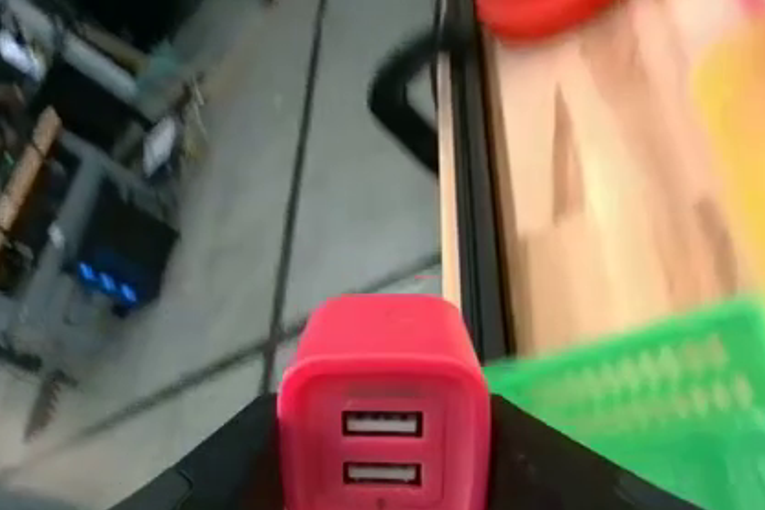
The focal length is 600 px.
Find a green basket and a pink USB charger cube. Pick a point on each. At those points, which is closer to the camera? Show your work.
Green basket: pixel (676, 397), depth ≈ 21.5 cm
Pink USB charger cube: pixel (386, 395), depth ≈ 8.8 cm
Depths: 8.8 < 21.5
Answer: pink USB charger cube
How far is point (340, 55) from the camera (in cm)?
294.5
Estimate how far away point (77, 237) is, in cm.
306.8
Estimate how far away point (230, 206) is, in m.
3.101
